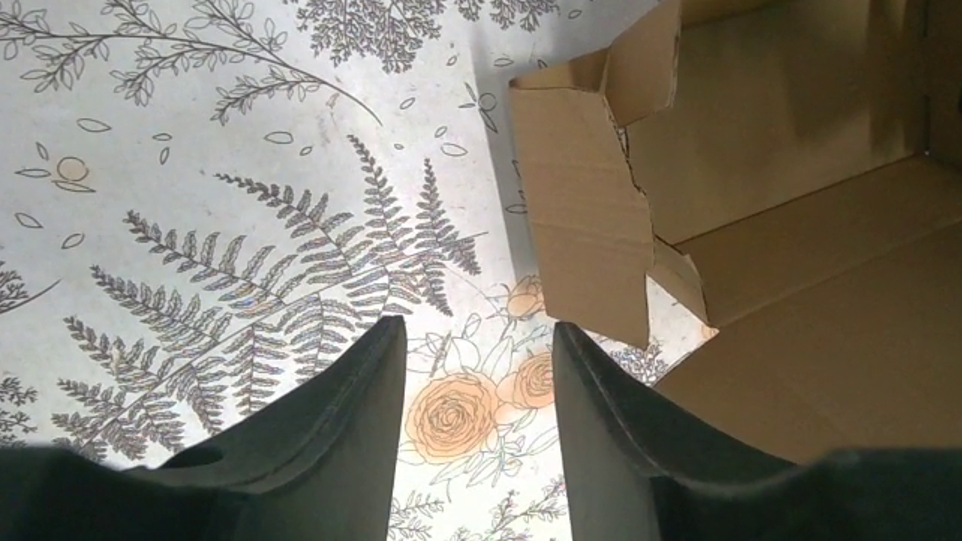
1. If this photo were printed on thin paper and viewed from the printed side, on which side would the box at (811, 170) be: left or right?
Right.
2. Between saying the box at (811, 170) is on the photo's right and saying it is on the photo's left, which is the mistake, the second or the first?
The second.
